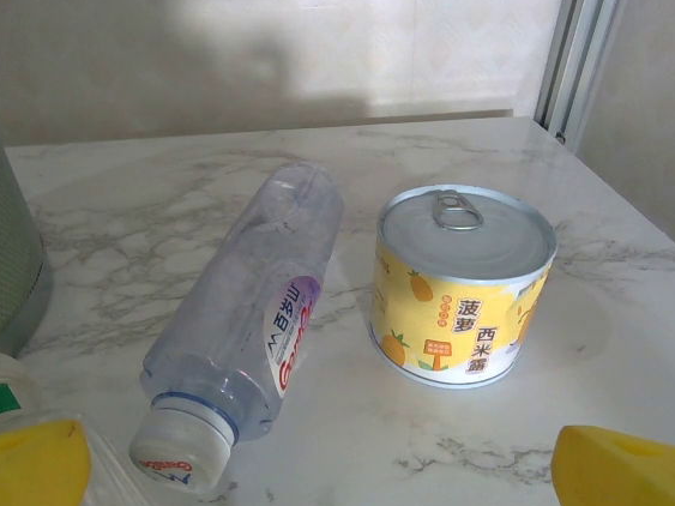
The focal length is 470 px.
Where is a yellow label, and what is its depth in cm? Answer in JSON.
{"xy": [465, 288], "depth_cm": 17.5}
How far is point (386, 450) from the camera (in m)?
0.188
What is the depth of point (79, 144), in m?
0.436
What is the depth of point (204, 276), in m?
0.204
